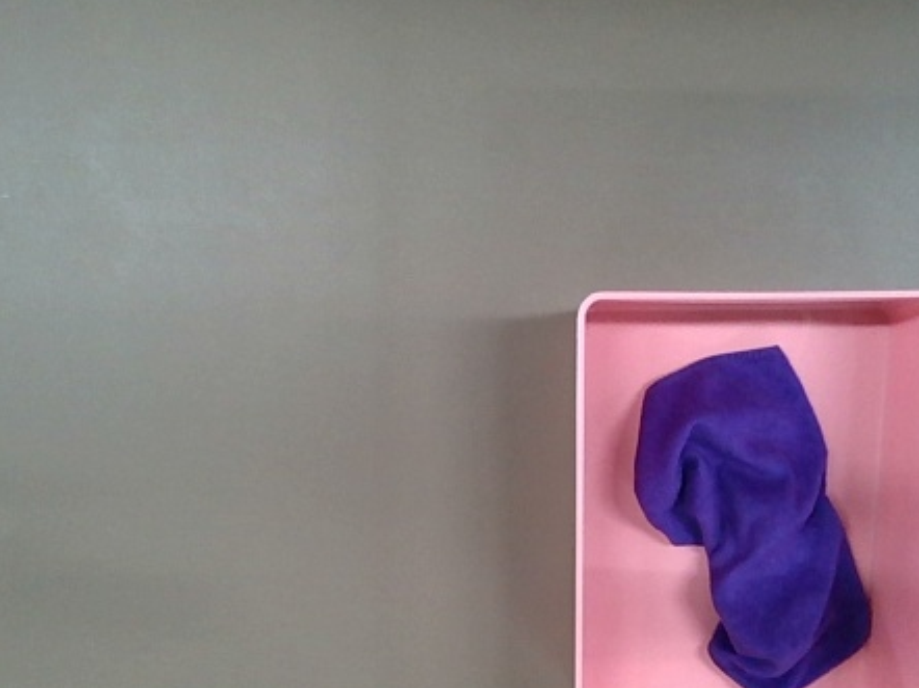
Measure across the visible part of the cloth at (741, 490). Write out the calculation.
Real size ≈ 25.4 cm
Edges: (686, 369), (826, 673)
Size in the image = sqrt((826 - 686)^2 + (673 - 369)^2) = 335 px
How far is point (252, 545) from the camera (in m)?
0.600
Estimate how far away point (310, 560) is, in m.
0.602
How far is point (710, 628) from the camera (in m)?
0.612
